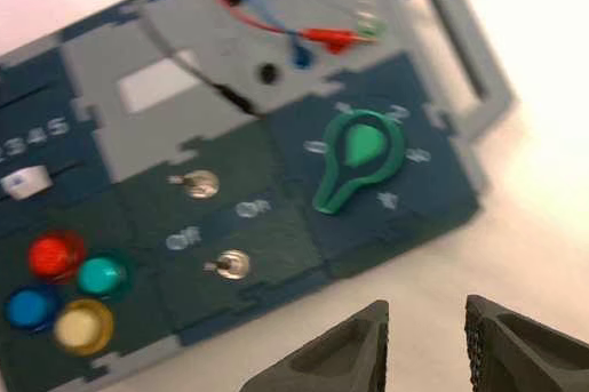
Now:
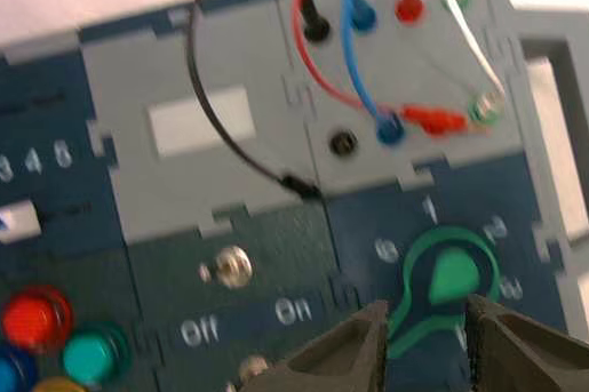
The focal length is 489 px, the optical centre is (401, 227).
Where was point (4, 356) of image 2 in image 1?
[33, 289]
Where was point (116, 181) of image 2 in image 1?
[101, 138]
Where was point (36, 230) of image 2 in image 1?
[48, 181]
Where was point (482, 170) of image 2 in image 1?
[378, 72]
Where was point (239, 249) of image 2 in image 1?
[204, 171]
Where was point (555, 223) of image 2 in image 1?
[442, 100]
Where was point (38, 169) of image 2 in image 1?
[42, 141]
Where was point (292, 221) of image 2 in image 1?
[242, 139]
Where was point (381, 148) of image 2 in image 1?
[298, 71]
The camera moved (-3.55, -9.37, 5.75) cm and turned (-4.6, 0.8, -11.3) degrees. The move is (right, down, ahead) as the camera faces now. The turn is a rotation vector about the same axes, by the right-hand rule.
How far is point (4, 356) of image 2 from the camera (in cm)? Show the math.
Match in image 1: (33, 289)
Lens distortion: too large to triangulate
Depth by eye ≈ 23.4 cm
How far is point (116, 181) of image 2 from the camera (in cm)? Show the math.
Match in image 1: (101, 138)
Lens distortion: small
Corrected for the turn = (101, 138) rotated by (4.6, -0.8, 11.3) degrees = (112, 36)
Parallax in y = 36 − 181 = -145 px
Pixels from centre = 36 − 227 = -191 px
Depth = (focal length × move down − pixels from centre × move ahead) / parallax = (489 × (-9.37) − (-191) × 5.75) / (-145) = (-4581.93 − (-1098.25)) / (-145) = -3483.68 / (-145) = 24.0 cm
